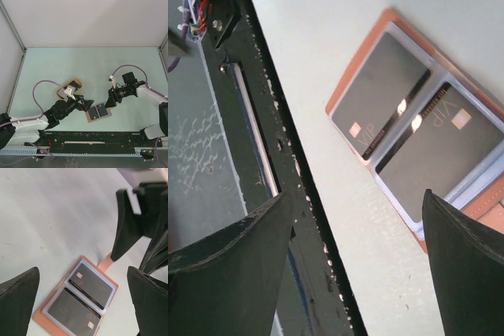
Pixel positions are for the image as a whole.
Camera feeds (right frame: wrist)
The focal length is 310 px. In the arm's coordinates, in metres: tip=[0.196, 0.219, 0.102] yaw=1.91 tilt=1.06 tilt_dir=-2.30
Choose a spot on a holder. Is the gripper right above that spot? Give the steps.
Holder: pixel (462, 149)
Spot straight below the gripper: (434, 186)
Gap right in the picture: about 0.020 m
Gap up in the picture: about 0.026 m
Picture right, in the arm's axes = (cos(yaw), sin(yaw)) = (cos(1.91), sin(1.91)) = (-0.333, 0.943)
Picture up, in the arm's axes = (-sin(yaw), cos(yaw)) = (-0.943, -0.333)
Move = gap right * picture right + gap up * picture up = 0.020 * (-0.333, 0.943) + 0.026 * (-0.943, -0.333) = (-0.031, 0.010) m
New position = tip + move = (0.196, 0.219) + (-0.031, 0.010) = (0.165, 0.229) m
Length of the move = sqrt((-0.031)^2 + 0.010^2) = 0.033 m
Lined up (within 0.02 m)? 0.033 >= 0.02, so no
